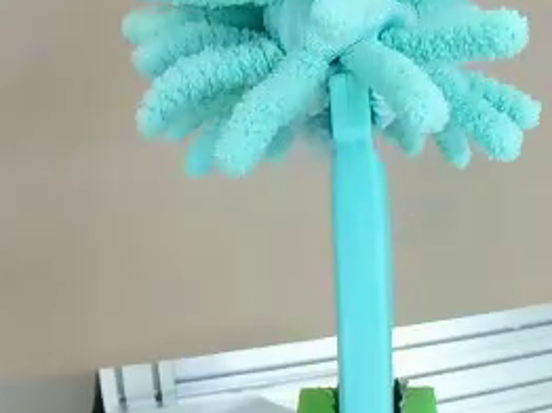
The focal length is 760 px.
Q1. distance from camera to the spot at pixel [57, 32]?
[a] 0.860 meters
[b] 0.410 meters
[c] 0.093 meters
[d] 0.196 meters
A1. [b]

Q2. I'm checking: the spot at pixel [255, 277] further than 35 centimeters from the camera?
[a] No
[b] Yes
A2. [b]

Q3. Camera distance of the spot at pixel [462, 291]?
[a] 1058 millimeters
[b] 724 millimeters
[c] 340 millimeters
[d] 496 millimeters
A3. [d]

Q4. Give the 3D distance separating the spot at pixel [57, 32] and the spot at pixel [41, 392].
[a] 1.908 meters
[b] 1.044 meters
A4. [b]

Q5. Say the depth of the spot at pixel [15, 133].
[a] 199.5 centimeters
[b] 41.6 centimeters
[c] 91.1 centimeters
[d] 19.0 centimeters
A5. [b]

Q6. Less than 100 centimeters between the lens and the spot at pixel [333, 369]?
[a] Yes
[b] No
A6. [a]

